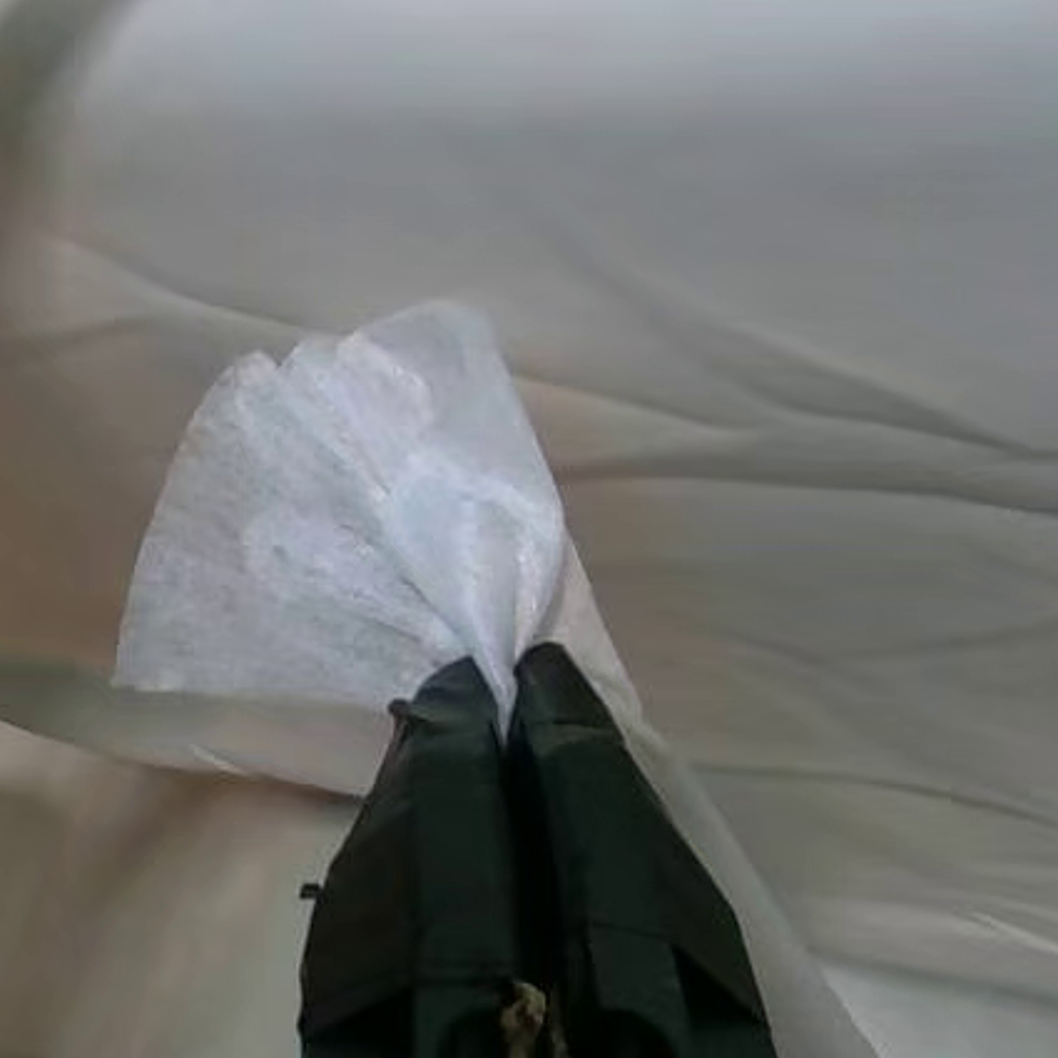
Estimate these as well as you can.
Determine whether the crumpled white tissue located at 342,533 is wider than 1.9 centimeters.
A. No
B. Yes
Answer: B
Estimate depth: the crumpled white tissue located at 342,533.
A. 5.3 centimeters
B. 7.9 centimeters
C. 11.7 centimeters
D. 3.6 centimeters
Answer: C
